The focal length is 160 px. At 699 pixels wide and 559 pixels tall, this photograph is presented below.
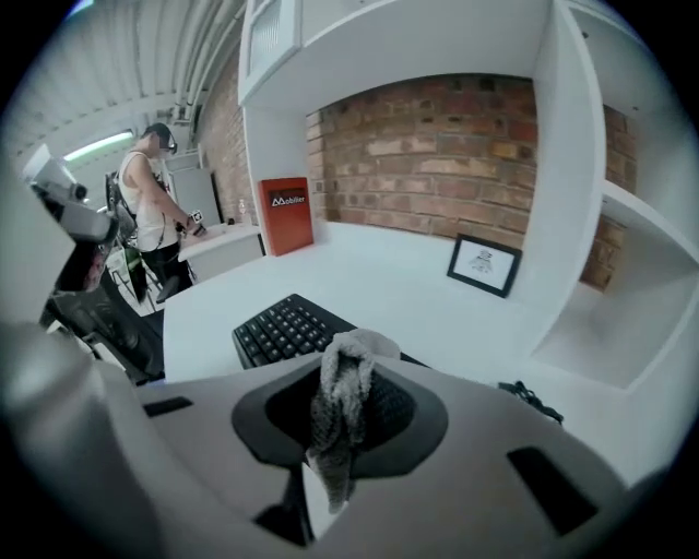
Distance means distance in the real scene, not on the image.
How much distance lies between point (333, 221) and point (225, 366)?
65.1 cm

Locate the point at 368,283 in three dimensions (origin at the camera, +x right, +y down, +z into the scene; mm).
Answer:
(51, 19, 377)

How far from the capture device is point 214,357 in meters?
0.205

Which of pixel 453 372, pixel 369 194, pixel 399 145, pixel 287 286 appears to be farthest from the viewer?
pixel 369 194

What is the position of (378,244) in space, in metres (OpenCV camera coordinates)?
(0.103, -0.100, 0.520)

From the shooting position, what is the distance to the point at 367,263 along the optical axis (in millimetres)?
471

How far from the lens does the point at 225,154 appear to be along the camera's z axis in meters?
1.240

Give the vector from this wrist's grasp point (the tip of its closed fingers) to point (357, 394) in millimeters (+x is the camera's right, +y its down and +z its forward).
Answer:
(13, 12, -28)

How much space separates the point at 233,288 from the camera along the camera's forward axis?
37.7 cm

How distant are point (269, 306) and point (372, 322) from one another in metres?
0.205

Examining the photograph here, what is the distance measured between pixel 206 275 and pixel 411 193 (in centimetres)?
115.9

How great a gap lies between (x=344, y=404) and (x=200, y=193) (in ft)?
8.938

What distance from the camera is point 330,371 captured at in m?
0.080

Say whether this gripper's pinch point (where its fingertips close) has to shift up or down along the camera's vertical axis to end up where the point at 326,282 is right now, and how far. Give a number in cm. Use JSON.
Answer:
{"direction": "up", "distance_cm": 3.6}

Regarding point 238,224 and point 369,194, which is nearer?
point 369,194

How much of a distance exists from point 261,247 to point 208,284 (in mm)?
741

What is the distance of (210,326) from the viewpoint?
0.260m

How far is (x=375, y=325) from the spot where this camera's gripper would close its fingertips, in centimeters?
16.7

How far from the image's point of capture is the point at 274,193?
472mm

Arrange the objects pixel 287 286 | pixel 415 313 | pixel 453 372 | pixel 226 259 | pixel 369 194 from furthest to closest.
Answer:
pixel 226 259 → pixel 369 194 → pixel 287 286 → pixel 415 313 → pixel 453 372

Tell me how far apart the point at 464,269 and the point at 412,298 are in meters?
0.172

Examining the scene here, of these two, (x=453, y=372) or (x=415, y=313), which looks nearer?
(x=453, y=372)

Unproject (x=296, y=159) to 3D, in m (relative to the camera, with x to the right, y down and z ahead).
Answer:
(-0.183, -0.426, 0.527)

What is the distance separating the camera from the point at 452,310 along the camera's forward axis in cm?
27.8

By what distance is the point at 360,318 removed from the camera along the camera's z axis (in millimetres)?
279

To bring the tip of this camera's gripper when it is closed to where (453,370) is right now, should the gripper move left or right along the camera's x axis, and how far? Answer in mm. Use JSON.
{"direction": "right", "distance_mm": 148}

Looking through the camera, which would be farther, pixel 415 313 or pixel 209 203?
pixel 209 203
